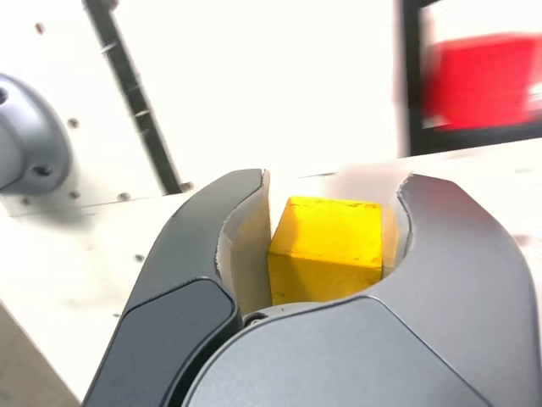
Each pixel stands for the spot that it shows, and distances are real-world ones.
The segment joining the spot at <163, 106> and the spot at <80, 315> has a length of 28.8 centimeters.
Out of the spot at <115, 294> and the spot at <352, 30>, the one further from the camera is the spot at <115, 294>.
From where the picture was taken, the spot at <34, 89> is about 25.5 centimeters away.
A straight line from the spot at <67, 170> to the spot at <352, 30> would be 25.1 centimeters long.
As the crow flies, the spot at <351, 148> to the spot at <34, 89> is 24.7 centimeters.
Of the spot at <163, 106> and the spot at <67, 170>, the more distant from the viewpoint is the spot at <67, 170>.
